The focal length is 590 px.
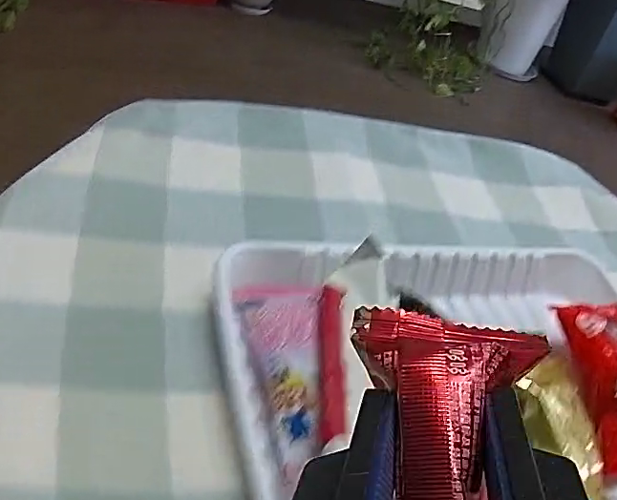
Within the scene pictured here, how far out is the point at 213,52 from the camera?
1802mm

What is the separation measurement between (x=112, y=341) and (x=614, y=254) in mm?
464

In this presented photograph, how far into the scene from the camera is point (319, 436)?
28.4 centimetres

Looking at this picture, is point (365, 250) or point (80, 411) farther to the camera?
point (365, 250)

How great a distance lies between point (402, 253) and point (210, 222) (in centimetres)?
14.0

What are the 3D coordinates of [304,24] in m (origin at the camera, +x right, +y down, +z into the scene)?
(-0.043, -0.852, 2.135)

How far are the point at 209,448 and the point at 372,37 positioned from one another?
2.116m

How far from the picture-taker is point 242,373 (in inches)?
11.71

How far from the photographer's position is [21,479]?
0.255 metres

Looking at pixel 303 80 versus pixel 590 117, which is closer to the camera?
pixel 303 80

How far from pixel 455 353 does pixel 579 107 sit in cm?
257.8

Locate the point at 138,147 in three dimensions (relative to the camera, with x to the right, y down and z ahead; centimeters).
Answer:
(-14.1, -8.2, 46.4)

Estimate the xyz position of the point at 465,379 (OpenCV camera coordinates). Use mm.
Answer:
(32, 27, 116)

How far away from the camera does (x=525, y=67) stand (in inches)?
90.41

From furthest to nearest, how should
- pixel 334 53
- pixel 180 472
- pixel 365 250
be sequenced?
pixel 334 53 > pixel 365 250 > pixel 180 472

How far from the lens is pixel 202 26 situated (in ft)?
6.313

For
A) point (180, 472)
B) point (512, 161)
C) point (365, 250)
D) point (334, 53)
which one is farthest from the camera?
point (334, 53)

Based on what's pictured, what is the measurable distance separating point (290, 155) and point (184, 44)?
146.3 centimetres

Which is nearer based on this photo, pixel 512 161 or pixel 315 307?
pixel 315 307

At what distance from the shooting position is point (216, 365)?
0.339m

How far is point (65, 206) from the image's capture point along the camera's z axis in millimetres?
399

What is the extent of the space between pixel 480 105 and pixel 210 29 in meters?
0.996

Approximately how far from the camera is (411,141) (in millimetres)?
575
